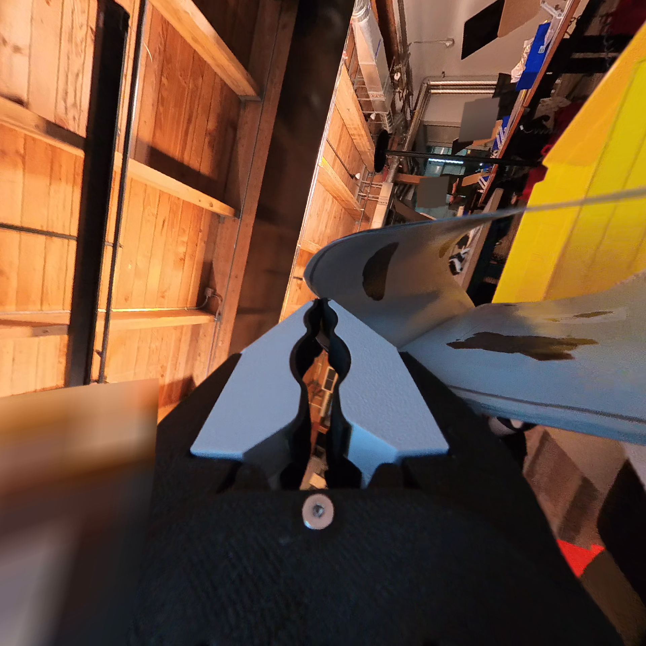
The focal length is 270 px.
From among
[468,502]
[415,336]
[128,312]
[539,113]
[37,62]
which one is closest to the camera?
[468,502]

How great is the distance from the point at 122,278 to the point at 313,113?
8.048 ft

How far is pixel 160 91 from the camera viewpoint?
2269 mm

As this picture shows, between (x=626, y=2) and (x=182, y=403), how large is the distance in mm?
3776

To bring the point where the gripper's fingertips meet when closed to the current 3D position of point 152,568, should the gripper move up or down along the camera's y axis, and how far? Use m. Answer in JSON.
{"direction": "down", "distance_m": 0.052}

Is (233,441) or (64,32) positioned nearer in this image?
(233,441)

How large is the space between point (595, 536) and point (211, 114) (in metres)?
4.097

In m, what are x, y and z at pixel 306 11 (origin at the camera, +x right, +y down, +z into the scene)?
(-0.169, -3.101, 2.696)

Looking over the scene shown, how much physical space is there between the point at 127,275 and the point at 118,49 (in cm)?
157.2

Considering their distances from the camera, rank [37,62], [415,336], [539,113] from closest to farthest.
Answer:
[415,336] → [37,62] → [539,113]

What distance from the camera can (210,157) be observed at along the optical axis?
9.475 ft

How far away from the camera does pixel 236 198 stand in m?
3.150

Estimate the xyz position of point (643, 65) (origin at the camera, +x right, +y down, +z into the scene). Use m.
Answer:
(0.252, -0.203, 0.213)

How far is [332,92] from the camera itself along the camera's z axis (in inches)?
105.90

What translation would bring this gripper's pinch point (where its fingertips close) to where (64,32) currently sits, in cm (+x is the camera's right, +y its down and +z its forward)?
(-161.7, -180.5, 154.3)

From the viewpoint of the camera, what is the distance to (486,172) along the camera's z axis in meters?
3.809

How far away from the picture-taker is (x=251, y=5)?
9.134ft

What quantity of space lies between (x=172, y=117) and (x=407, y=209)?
7.407ft

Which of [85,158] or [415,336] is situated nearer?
[415,336]

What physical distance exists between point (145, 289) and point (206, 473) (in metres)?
3.154

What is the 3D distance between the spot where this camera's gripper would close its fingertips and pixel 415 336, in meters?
0.070

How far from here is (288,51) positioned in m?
2.791

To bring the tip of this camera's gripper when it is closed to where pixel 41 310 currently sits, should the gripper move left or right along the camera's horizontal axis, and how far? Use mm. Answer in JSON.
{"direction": "left", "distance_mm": 2081}

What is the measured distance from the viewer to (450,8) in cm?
451.6

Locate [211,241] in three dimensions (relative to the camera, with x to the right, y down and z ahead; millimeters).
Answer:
(-1341, -974, 3248)

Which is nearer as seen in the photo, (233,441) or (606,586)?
(233,441)

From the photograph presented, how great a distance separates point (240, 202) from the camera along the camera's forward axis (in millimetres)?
3139
